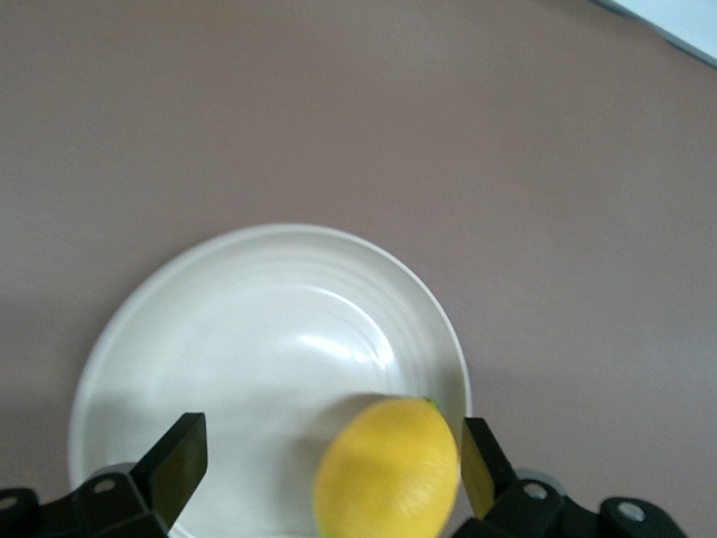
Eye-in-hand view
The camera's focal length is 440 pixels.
Operator: Can you measure the lemon at 387,470 to the spot at 593,126? Answer in m. Use a full sentence.
Robot: The lemon at 387,470 and the spot at 593,126 are 0.299 meters apart.
Operator: Does the spot at 40,472 appear deeper in the image than the spot at 593,126?
Robot: nope
Operator: Measure the straight-line distance from the plate at 202,335 to the spot at 697,129. Answer in m. Use a full sentence.
Robot: The straight-line distance between the plate at 202,335 and the spot at 697,129 is 0.442 meters.
Operator: Can you tell me which is farther away, the plate at 202,335 or the spot at 697,129? Use a full sentence.
Robot: Between the plate at 202,335 and the spot at 697,129, the one lying at greater depth is the spot at 697,129.
Operator: If you measured from the camera, how much farther would the spot at 309,467 be than the lemon at 387,470? Answer in m. Use a full sentence.
Robot: The distance from the camera to the spot at 309,467 minus the distance to the lemon at 387,470 comes out to 0.039 meters.
Operator: I need to know if the spot at 623,344 is closer than 0.21 meters to the camera.
Robot: nope
Operator: The spot at 324,172 is how far from the camera? Answer in m. Use a full sentence.
Robot: The spot at 324,172 is at a depth of 0.251 meters.
Operator: How far back from the lens is the spot at 585,104? Answer in m. Use a full sentence.
Robot: The spot at 585,104 sits 0.334 meters from the camera.
